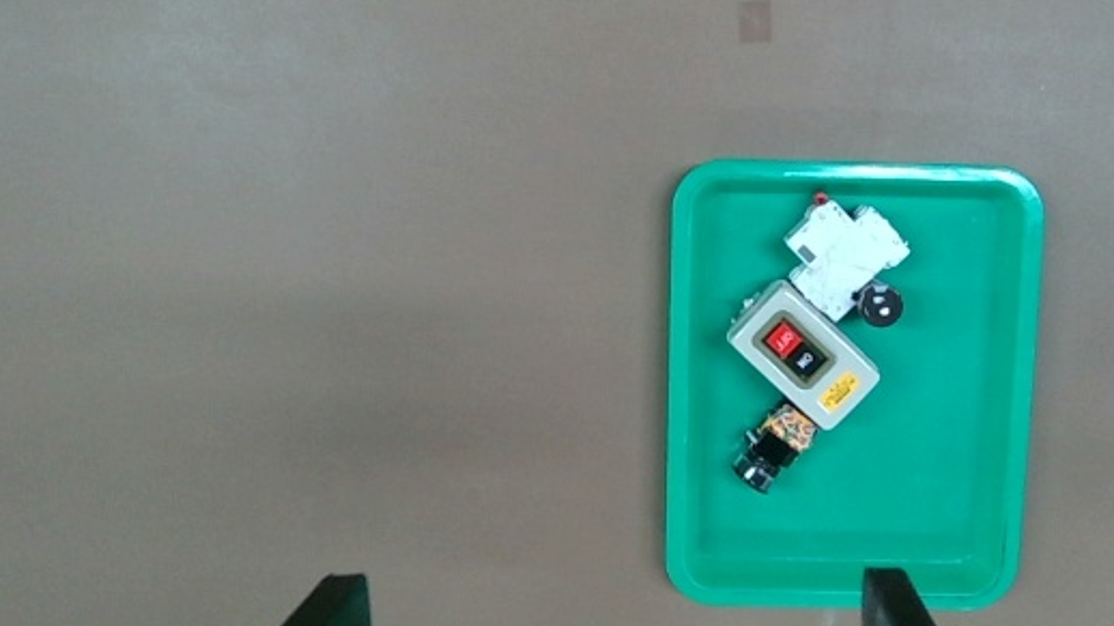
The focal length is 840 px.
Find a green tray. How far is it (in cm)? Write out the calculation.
Location: (912, 487)
Opposite edges: (847, 605), (859, 164)
Size in the image = √((859 − 847)² + (605 − 164)²) = 441 px
Physical size ≈ 32.7 cm
Depth = focal length × physical size / size in the image = 840 × 32.7 / 441 = 62.3 cm
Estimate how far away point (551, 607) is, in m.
0.65
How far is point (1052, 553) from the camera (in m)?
0.64
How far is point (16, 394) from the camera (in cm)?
63.1
